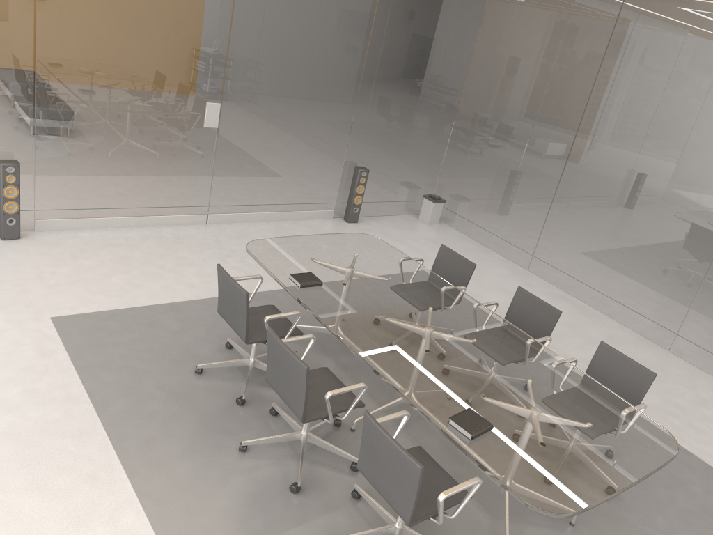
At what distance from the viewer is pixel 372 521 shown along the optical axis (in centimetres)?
341

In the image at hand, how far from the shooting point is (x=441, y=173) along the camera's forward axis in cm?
863

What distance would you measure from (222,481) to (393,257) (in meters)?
2.32

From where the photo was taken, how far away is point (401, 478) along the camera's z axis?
2835mm

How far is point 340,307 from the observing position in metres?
4.07

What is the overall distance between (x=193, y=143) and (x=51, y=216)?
4.99ft

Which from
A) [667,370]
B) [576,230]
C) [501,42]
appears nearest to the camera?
[667,370]

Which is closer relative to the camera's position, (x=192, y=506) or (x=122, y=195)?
(x=192, y=506)

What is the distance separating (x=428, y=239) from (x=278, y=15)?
3.22m

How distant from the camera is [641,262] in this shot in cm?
648

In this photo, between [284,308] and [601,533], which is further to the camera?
[284,308]

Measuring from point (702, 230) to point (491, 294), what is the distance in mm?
2126

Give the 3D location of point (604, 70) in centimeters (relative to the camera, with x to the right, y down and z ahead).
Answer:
(266, -212, 662)

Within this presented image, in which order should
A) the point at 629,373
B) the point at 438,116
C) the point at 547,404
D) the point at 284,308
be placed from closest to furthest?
the point at 547,404
the point at 629,373
the point at 284,308
the point at 438,116

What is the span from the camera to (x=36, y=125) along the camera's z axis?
536cm

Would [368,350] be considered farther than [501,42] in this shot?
No

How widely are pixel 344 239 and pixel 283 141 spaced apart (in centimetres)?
217

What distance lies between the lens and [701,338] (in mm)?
6070

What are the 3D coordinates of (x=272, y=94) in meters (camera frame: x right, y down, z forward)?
(-0.89, -1.84, 6.56)

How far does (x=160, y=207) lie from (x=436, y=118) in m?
3.79

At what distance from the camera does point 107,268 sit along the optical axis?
539 centimetres

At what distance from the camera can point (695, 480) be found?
4401 mm

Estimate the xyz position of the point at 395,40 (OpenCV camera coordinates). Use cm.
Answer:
(45, -265, 719)
